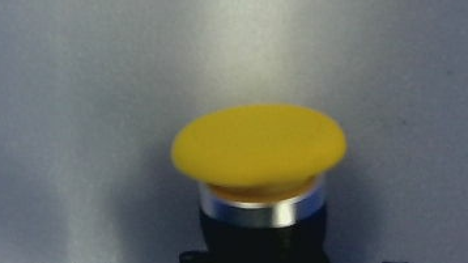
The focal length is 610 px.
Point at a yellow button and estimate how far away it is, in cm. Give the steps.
Position in the image: (262, 151)
Edge pixels: (171, 151), (345, 151)
Apparent size = 345 - 171 = 174 px
True size ≈ 4.2 cm
Distance from the camera = focal length × true size / apparent size = 610 × 4.2 / 174 = 14.7 cm
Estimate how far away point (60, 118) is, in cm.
15.7
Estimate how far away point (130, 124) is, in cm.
15.8
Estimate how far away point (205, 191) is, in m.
0.136
